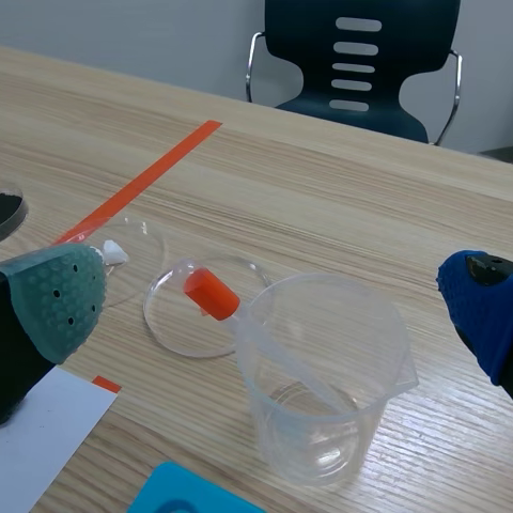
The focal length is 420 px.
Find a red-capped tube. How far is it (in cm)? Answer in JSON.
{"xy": [211, 294], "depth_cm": 16.2}
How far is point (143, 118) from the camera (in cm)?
49.7
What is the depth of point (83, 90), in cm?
53.9
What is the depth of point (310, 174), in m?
0.434
